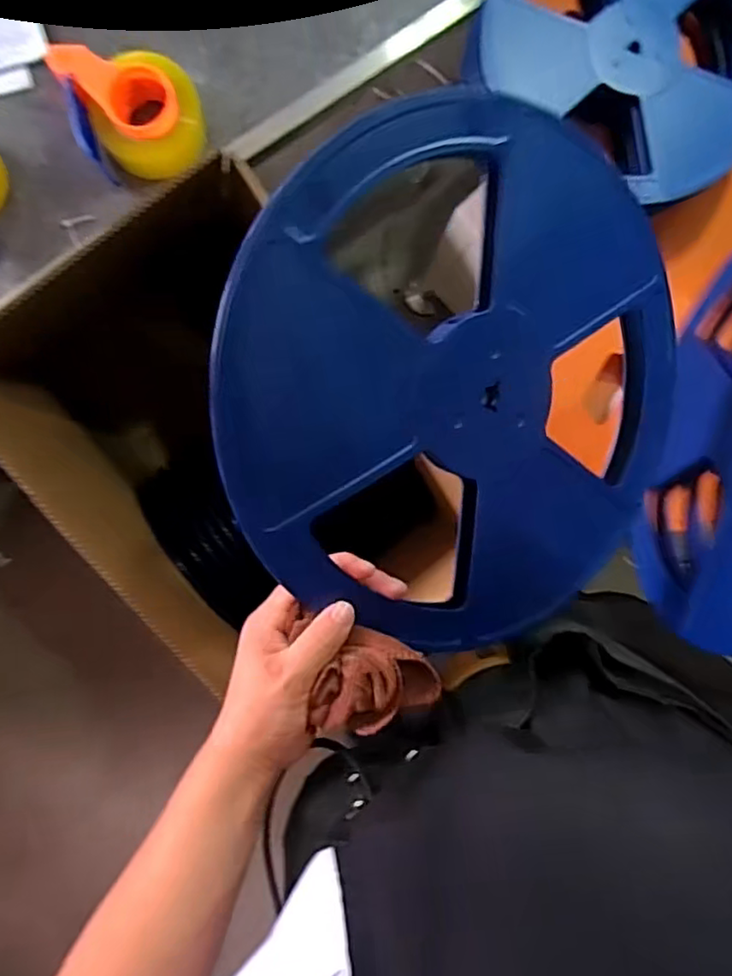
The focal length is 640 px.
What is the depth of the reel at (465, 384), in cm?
38.6
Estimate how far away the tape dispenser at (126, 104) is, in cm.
75.4
